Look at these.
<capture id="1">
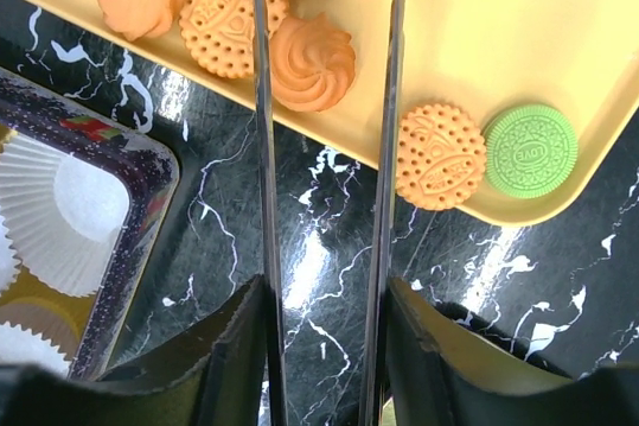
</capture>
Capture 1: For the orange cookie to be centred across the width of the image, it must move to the left.
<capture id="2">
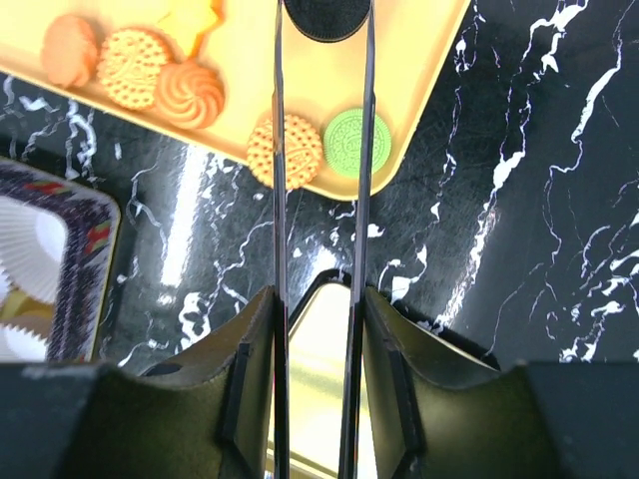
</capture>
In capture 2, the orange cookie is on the left.
